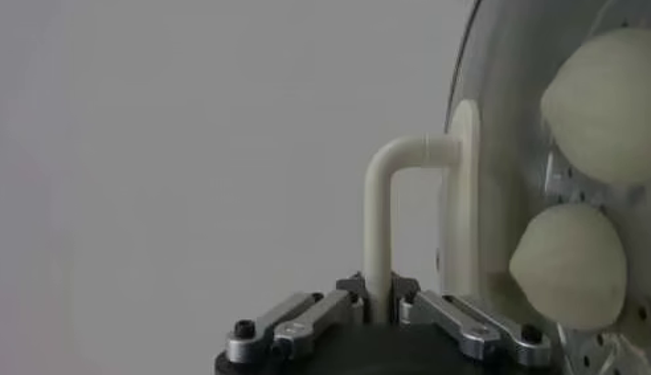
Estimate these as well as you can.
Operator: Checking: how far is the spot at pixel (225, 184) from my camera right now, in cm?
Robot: It's 54.2 cm away.
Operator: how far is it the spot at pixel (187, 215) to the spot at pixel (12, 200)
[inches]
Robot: Just about 8.4 in.
